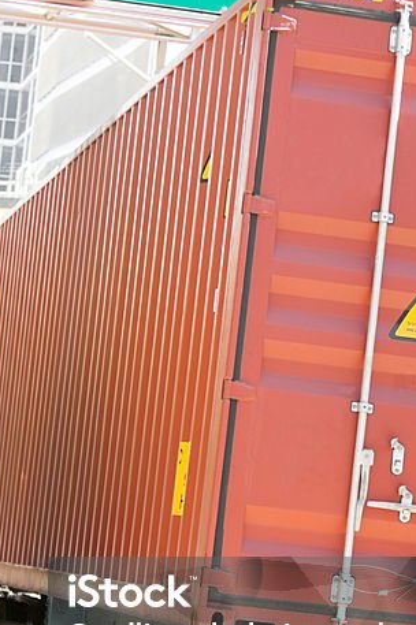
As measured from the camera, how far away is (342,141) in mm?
8470

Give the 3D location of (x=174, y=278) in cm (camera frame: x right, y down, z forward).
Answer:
(-17, -18, 976)

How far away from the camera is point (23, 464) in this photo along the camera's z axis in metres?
14.2

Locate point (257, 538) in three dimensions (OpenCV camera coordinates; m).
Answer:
(0.22, 0.99, 8.26)

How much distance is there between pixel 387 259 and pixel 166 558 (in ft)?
5.99

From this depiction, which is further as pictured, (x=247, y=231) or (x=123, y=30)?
(x=123, y=30)

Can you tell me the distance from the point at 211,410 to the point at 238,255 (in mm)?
735

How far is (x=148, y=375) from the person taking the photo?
33.3 feet

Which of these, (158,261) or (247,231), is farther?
(158,261)

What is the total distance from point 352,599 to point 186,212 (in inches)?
93.4

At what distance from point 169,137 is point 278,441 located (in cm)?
268

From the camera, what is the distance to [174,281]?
32.0ft

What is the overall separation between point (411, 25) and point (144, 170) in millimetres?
2844

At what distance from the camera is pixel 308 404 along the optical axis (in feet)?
27.4

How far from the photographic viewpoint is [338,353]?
331 inches

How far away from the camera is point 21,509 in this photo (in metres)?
14.0

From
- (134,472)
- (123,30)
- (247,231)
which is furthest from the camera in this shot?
(123,30)

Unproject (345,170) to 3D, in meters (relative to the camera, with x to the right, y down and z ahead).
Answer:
(0.61, -0.63, 8.45)

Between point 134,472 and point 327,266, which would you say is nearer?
point 327,266

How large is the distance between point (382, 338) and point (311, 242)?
53cm

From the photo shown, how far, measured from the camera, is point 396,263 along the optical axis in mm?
8483

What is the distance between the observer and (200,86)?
31.8 feet

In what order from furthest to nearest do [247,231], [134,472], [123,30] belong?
[123,30], [134,472], [247,231]
